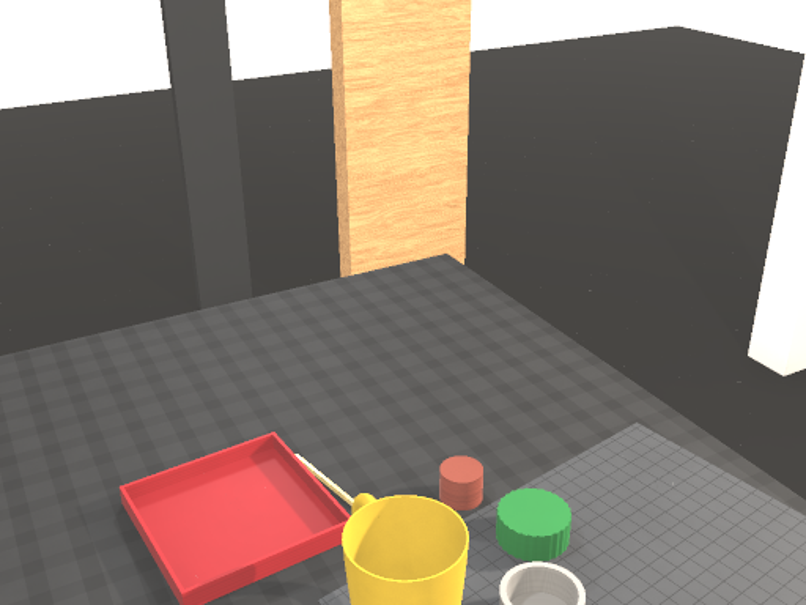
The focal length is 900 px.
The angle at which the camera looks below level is 27 deg.
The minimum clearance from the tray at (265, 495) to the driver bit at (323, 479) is 0.4 centimetres.
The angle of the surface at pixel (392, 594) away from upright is 3 deg.
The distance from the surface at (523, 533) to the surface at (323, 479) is 16.4 centimetres.
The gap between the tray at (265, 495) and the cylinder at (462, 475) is 7.2 centimetres.
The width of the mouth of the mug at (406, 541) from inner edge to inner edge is 7.0 centimetres.
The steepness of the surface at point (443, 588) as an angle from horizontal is 86 deg.
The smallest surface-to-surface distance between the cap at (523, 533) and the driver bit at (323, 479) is 10.1 centimetres.
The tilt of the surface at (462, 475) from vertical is 88 deg.
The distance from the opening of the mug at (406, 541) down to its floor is 7.2 centimetres.
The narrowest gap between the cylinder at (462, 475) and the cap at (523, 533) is 2.3 centimetres.
